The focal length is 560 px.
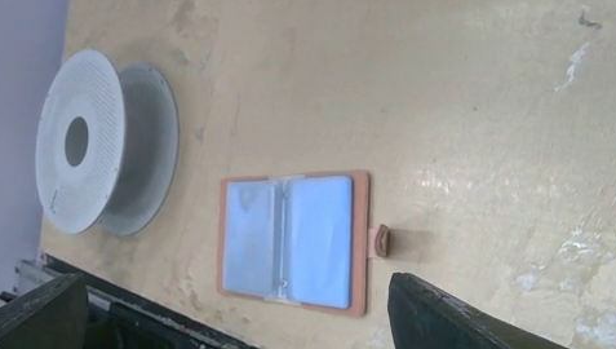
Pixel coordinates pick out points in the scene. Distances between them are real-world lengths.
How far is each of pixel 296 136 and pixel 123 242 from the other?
27.5cm

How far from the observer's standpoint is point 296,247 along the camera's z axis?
17.49 inches

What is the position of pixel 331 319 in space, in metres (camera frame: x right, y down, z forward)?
(0.017, 0.111, 0.428)

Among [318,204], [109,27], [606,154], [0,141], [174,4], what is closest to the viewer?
[606,154]

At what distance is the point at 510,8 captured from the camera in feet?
1.20

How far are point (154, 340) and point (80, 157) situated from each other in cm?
21.3

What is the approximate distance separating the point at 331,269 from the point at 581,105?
19.5cm

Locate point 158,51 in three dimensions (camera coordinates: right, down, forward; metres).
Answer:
(-0.167, -0.137, 0.610)

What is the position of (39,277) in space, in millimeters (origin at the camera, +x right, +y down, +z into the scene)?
(-375, 143, 740)

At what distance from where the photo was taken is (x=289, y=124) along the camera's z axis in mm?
474

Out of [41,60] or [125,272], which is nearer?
[125,272]

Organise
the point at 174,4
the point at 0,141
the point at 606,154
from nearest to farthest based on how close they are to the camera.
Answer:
the point at 606,154, the point at 174,4, the point at 0,141

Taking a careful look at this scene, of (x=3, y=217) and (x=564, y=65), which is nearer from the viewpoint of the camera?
(x=564, y=65)

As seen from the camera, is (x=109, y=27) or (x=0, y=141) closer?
(x=109, y=27)

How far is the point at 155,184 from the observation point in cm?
58.4

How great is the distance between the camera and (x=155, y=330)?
1.835 feet

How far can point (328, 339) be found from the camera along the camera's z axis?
16.83 inches

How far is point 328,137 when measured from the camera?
446 mm

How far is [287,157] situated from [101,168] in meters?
0.20

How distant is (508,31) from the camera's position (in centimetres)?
36.4

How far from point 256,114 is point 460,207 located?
20.6 centimetres

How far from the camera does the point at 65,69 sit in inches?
23.94

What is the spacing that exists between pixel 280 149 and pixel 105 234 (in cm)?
29.2
